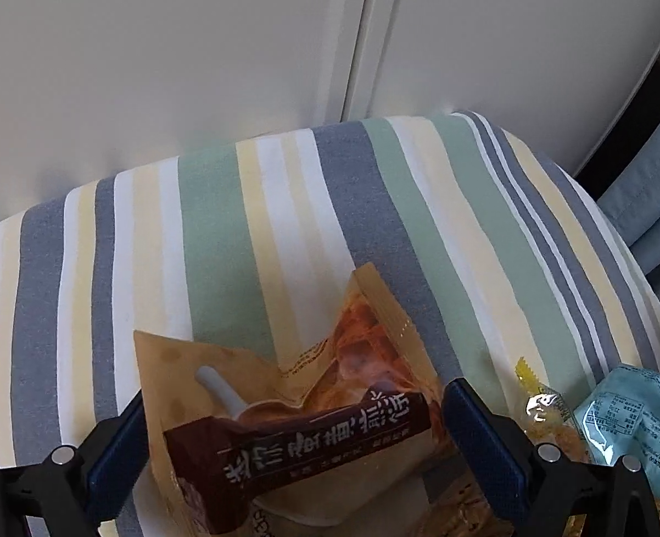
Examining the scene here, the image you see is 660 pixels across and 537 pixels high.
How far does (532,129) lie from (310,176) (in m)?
0.289

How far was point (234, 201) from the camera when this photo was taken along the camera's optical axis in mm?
164

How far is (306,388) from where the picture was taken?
11.7cm

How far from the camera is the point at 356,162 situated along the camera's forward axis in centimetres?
18.9

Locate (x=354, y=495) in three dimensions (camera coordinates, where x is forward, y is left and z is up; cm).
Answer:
(8.5, -0.9, -6.7)

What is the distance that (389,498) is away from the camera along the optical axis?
0.106 meters

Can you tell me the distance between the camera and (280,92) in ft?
0.603

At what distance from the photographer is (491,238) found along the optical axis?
18.3 centimetres

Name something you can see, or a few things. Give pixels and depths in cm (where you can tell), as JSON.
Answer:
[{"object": "tan snack bag", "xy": [286, 423]}, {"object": "striped cloth", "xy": [286, 235], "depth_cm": 15.9}]

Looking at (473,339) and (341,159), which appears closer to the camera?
(473,339)

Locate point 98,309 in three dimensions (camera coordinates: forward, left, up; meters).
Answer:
(0.124, 0.103, -0.017)

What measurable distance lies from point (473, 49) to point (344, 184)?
6.10 inches

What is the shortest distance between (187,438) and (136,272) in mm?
98

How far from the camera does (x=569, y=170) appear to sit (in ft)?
1.395

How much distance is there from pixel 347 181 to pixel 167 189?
98 mm

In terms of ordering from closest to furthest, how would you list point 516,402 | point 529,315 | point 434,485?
point 434,485
point 516,402
point 529,315

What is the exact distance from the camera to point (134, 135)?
0.531 ft

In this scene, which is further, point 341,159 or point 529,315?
point 341,159
